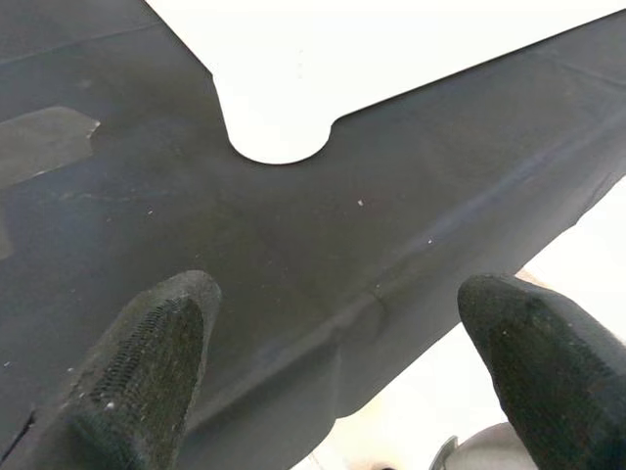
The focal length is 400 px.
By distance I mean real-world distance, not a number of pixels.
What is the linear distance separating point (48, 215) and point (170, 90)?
11.1cm

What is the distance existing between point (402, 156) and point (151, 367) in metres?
0.190

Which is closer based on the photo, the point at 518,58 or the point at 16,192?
the point at 16,192

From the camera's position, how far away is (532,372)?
73 millimetres

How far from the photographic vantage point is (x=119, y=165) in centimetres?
20.9

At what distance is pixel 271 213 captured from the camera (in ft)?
0.641

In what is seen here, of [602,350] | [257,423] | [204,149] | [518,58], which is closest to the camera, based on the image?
[602,350]

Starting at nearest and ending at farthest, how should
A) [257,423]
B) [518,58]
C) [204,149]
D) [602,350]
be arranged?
[602,350] < [257,423] < [204,149] < [518,58]

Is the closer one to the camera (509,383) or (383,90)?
(509,383)

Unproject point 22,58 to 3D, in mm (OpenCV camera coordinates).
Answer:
(-203, -121, 276)

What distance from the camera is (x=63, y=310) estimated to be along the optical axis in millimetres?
159

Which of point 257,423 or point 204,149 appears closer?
point 257,423

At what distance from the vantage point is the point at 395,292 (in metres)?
0.185

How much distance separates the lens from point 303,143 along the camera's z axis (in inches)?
8.34

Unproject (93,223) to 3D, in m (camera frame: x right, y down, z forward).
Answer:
(-0.104, -0.004, 0.186)

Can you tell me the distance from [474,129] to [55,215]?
0.236 metres

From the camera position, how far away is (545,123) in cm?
25.7

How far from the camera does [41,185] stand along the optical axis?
7.86 inches

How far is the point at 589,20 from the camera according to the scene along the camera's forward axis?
341mm

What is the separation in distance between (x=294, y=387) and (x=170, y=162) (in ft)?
0.433

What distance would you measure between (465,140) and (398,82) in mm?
56

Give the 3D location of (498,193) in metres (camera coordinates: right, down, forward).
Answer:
(0.101, -0.022, 0.219)

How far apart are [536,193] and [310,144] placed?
136mm
